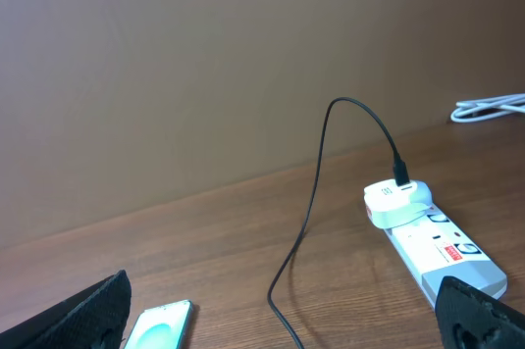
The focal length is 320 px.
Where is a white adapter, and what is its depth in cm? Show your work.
Pixel: (398, 204)
Opposite edges: (367, 209), (430, 193)
Size in pixels = √((430 − 367)² + (209 − 193)²) = 65 px
True size ≈ 6.8 cm
Distance from the camera = focal length × true size / size in pixels = 320 × 6.8 / 65 = 33.5 cm
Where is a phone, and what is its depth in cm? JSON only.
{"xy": [159, 331], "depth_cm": 34.0}
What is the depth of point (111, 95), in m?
0.568
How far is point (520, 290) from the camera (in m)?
0.267
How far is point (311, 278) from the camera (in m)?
0.350
